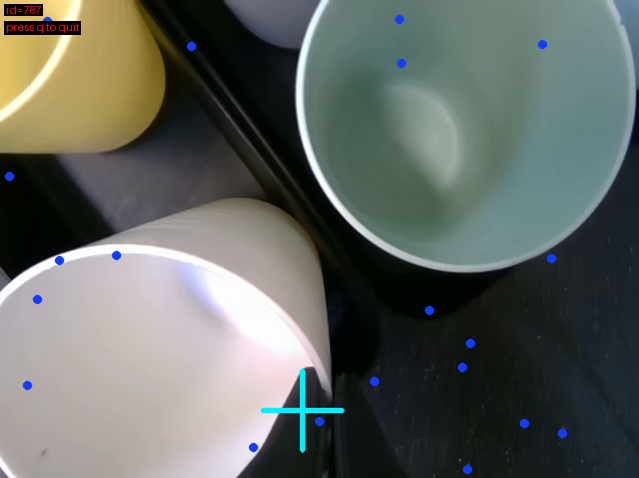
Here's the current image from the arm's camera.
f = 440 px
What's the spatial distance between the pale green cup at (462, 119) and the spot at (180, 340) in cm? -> 12.0
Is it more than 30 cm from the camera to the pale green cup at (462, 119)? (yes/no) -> no
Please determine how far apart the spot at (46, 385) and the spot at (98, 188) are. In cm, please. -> 9.4
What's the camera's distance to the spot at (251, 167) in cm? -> 17.2
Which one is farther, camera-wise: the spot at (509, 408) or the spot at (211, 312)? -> spot at (509, 408)
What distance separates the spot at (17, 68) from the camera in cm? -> 15.3
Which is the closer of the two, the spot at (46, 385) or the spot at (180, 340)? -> spot at (46, 385)
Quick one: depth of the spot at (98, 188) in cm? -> 17.1
